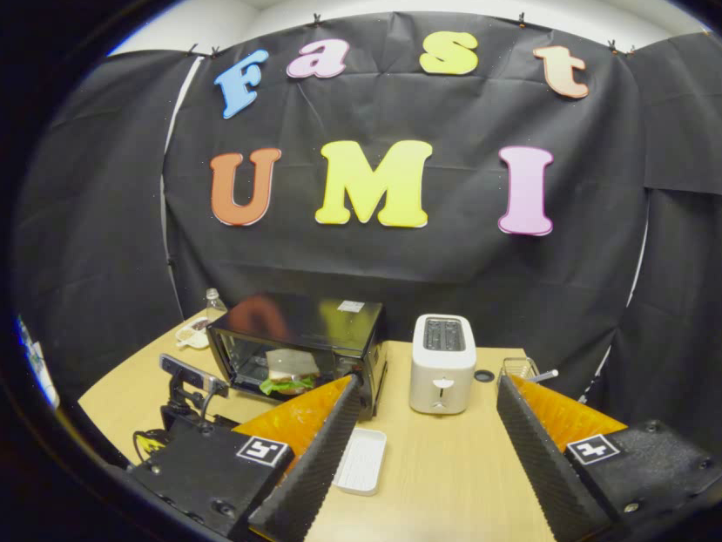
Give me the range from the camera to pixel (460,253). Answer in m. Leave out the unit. 0.754
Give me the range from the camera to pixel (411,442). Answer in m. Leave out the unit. 0.410
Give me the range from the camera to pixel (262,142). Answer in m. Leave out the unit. 0.847
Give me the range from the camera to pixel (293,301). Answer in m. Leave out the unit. 0.676
